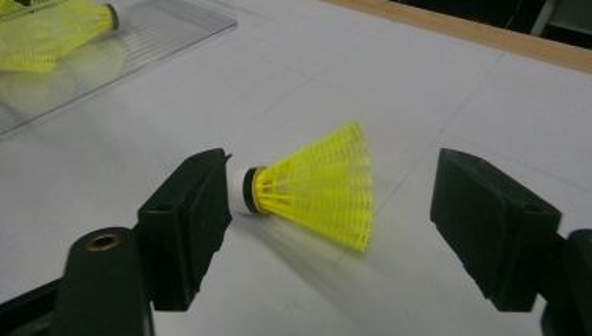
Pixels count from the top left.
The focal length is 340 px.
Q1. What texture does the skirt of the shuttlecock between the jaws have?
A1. An open mesh or net-like texture

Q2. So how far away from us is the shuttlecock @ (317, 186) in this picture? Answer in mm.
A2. 162 mm

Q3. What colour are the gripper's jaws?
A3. Black

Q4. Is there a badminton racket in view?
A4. No, there is no badminton racket in view.

